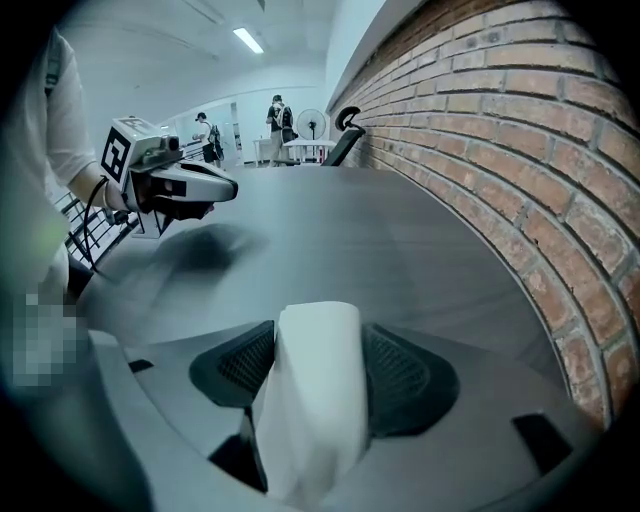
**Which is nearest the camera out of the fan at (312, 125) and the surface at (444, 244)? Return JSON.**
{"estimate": "surface at (444, 244)"}

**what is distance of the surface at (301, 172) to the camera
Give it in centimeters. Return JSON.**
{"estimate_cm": 46.6}

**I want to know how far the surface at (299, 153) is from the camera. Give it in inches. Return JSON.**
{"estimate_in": 61.9}

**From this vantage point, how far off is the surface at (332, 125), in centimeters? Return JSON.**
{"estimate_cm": 271.2}

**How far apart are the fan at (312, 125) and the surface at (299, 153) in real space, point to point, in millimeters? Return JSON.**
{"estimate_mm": 2395}

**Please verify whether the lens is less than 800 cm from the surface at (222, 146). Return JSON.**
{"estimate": true}

